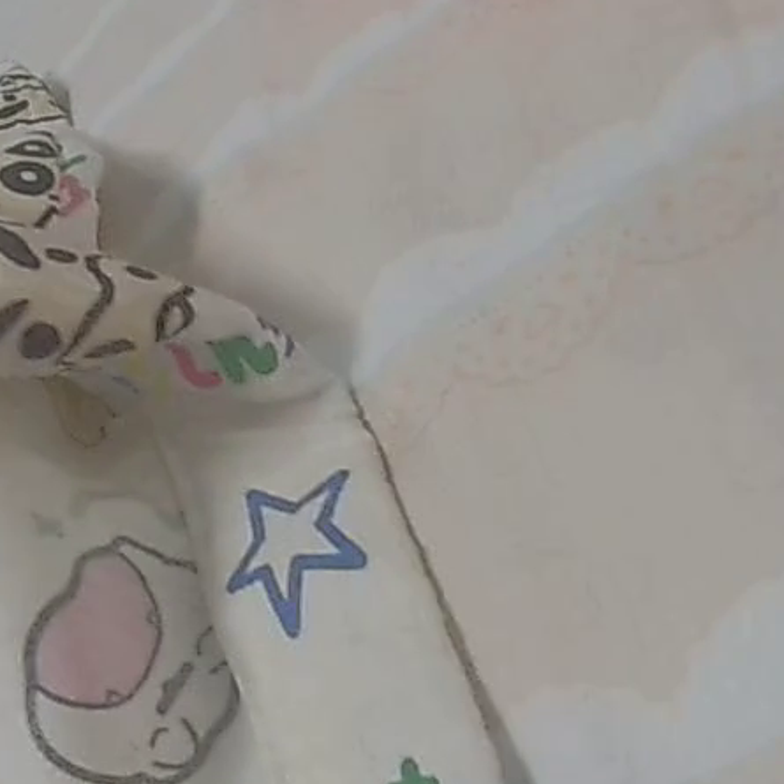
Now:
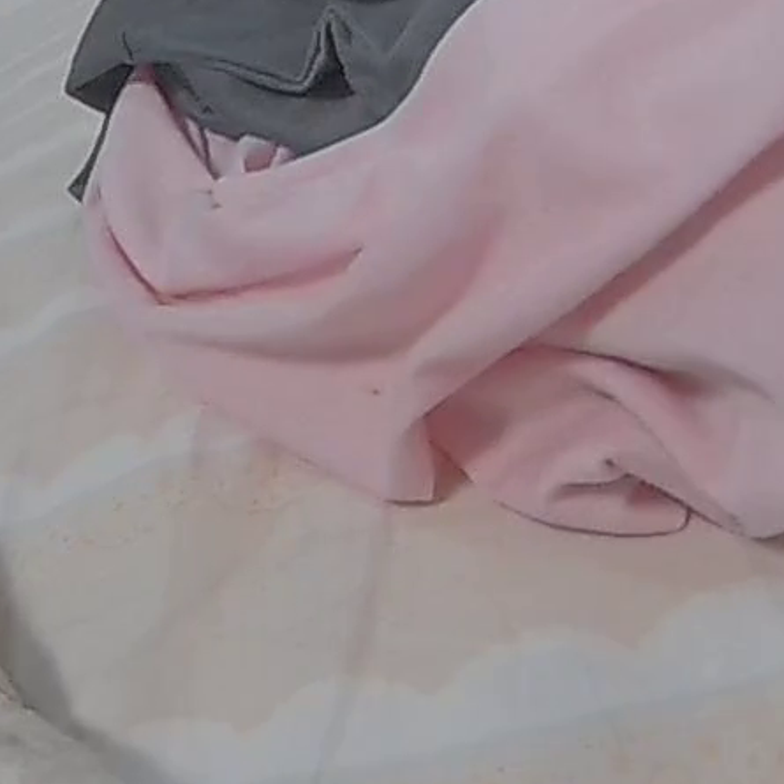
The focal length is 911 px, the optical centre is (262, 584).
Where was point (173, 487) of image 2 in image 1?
[449, 15]
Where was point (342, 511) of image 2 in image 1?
out of view
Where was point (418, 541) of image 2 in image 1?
out of view
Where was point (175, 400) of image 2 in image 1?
out of view
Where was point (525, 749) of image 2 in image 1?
out of view
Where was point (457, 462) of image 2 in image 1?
out of view
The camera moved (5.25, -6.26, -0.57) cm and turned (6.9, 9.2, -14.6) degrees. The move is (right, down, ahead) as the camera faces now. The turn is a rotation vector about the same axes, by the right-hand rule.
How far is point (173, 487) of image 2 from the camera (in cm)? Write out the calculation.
Same point in image 1: (449, 15)
Lens distortion: too large to triangulate
Estimated depth ≈ 18.3 cm
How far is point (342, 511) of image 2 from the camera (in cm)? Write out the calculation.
Same point in image 1: out of view, so can't triangulate
Estimated depth ≈ 16.1 cm
